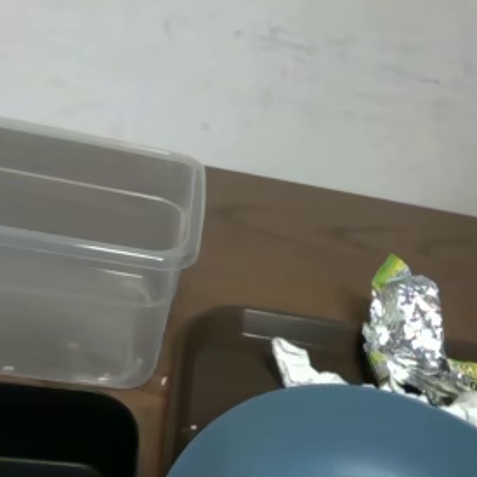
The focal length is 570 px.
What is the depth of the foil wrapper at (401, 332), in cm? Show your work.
True size ≈ 5.2 cm
Edges: (367, 343), (442, 321)
Apparent size = √((442 − 367)² + (343 − 321)²) = 78 px
Depth = focal length × true size ÷ apparent size = 570 × 5.2 ÷ 78 = 38.0 cm
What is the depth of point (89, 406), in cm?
25.5
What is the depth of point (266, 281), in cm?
45.3
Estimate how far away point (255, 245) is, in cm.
50.2
